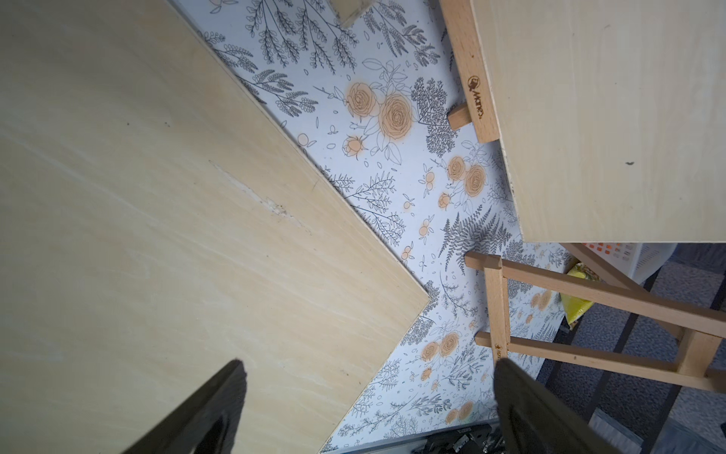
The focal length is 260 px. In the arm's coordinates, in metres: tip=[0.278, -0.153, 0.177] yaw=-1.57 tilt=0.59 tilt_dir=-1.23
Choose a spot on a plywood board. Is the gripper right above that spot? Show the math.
Plywood board: pixel (187, 252)
Going straight down, the gripper lands at: (271, 242)
Error right in the image ≈ -0.061 m
Error up in the image ≈ 0.002 m
Image right, in the arm's axes = (cos(yaw), sin(yaw)) = (cos(-1.57), sin(-1.57)) = (0.001, -1.000)
Image up, in the arm's axes = (-sin(yaw), cos(yaw)) = (1.000, 0.001)
Move = error right · image right + error up · image up = -0.061 · (0.001, -1.000) + 0.002 · (1.000, 0.001) = (0.002, 0.061) m
Target = tip + move = (0.278, -0.153) + (0.002, 0.061) = (0.280, -0.092) m
Length of the move = √(0.002² + 0.061²) = 0.061 m
Lined up (within 0.02 m)? 0.061 ≥ 0.02, so no
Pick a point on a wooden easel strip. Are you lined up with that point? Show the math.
Wooden easel strip: pixel (470, 73)
Going straight down, the gripper lands at: (271, 242)
Error right in the image ≈ 0.169 m
Error up in the image ≈ 0.133 m
Image right, in the arm's axes = (cos(yaw), sin(yaw)) = (cos(-1.57), sin(-1.57)) = (0.001, -1.000)
Image up, in the arm's axes = (-sin(yaw), cos(yaw)) = (1.000, 0.001)
Move = error right · image right + error up · image up = 0.169 · (0.001, -1.000) + 0.133 · (1.000, 0.001) = (0.133, -0.169) m
Target = tip + move = (0.278, -0.153) + (0.133, -0.169) = (0.411, -0.322) m
Length of the move = √(0.133² + (-0.169)²) = 0.215 m
Lined up (within 0.02 m)? 0.215 ≥ 0.02, so no
